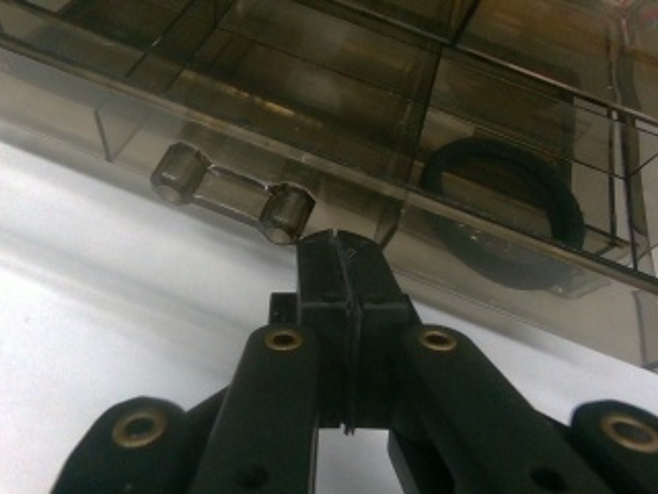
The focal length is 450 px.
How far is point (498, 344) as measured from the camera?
153 millimetres

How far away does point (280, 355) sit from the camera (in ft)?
0.22

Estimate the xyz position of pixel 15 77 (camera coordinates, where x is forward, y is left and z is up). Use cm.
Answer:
(8.3, 6.2, 3.4)

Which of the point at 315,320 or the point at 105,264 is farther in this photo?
the point at 105,264

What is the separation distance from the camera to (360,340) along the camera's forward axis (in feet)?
0.24

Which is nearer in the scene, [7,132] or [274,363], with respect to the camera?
[274,363]

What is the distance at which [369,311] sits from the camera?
73 millimetres

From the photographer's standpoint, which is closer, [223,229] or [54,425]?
[54,425]

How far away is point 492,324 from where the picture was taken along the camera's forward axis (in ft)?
0.52

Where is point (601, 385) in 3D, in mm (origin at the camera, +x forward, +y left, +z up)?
(155, -89, -46)

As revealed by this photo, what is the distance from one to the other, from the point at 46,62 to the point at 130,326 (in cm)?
7.6

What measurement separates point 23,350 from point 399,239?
0.352ft

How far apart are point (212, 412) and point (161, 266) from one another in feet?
0.28

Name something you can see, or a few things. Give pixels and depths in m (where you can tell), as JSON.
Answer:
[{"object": "dark ring", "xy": [500, 213]}, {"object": "small moulded handle", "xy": [233, 196], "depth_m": 0.090}]

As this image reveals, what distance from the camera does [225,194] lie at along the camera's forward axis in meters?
0.09

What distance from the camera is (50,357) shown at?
0.12 metres

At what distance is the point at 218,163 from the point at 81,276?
0.07 metres

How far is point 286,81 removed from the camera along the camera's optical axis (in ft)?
0.56
